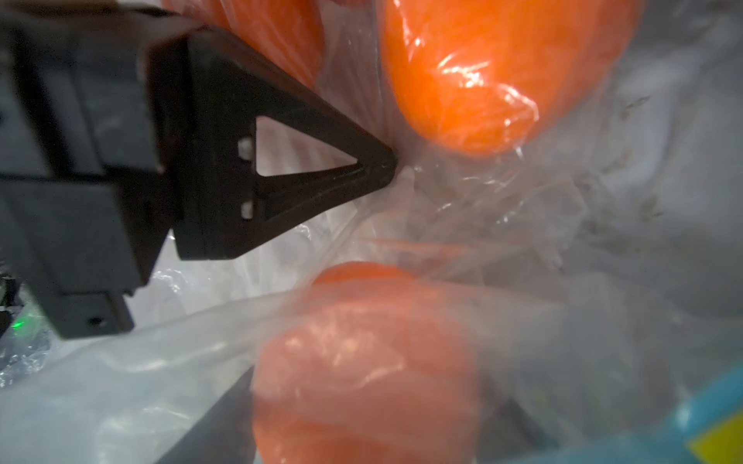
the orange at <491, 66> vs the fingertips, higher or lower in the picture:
Higher.
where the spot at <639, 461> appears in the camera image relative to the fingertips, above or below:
Below.
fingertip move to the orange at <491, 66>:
Right by 2.9 centimetres; up by 9.3 centimetres; forward by 0.8 centimetres.
